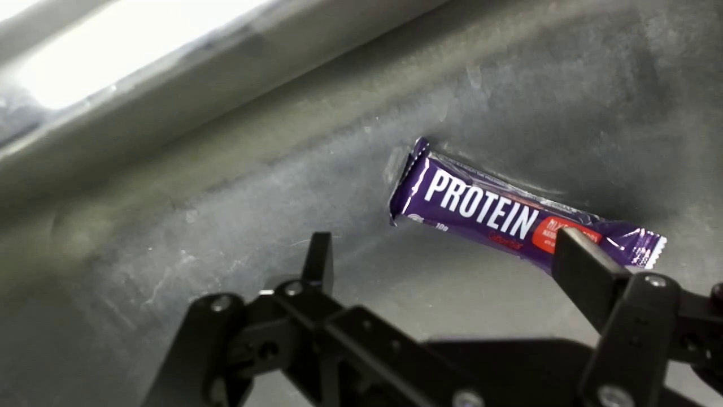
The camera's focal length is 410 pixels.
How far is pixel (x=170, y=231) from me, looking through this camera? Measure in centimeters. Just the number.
24.9

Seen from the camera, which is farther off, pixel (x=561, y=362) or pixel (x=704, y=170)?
pixel (x=704, y=170)

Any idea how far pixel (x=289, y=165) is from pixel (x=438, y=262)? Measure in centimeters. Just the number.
10.4

